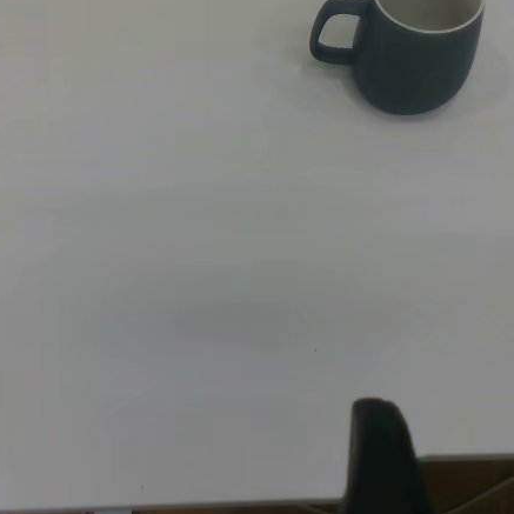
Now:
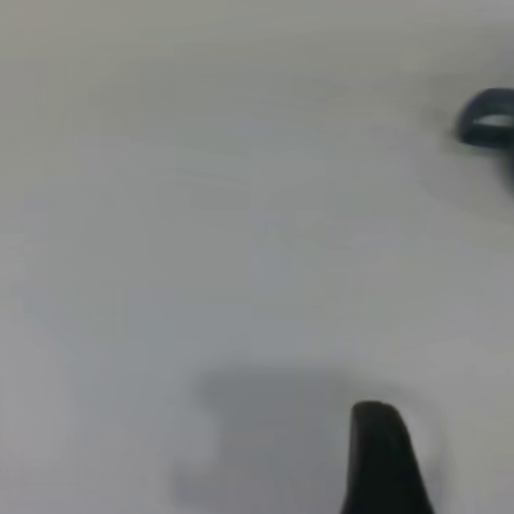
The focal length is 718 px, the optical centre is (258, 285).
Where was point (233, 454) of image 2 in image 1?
[137, 299]
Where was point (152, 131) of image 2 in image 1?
[64, 65]
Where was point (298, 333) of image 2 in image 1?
[192, 205]
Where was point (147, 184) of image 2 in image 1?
[59, 101]
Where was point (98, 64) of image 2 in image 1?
[18, 20]
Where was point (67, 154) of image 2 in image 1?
out of view
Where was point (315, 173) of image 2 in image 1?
[204, 92]
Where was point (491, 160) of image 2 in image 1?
[340, 81]
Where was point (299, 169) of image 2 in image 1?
[190, 90]
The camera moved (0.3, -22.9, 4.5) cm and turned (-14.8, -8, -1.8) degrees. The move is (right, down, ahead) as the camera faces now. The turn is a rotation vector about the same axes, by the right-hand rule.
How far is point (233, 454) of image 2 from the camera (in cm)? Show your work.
In image 1: (137, 299)
Lens distortion: small
Corrected for the turn = (137, 299) rotated by (14.8, 8, 1.8) degrees = (239, 109)
Shift in y = 109 - 454 = -345 px
Pixels from centre = 109 - 285 = -176 px
Depth = (focal length × move down - pixels from centre × move ahead) / shift = (718 × (-22.9) - (-176) × 4.5) / (-345) = (-16442.2 - (-792)) / (-345) = -15650.2 / (-345) = 45.4 cm
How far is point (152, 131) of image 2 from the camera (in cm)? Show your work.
In image 1: (64, 65)
Lens distortion: small
Corrected for the turn = (64, 65) rotated by (14.8, 8, 1.8) degrees = (162, -156)
Shift in y = -156 - 131 = -287 px
Pixels from centre = -156 - 285 = -441 px
Depth = (focal length × move down - pixels from centre × move ahead) / shift = (718 × (-22.9) - (-441) × 4.5) / (-287) = (-16442.2 - (-1984.5)) / (-287) = -14457.7 / (-287) = 50.4 cm
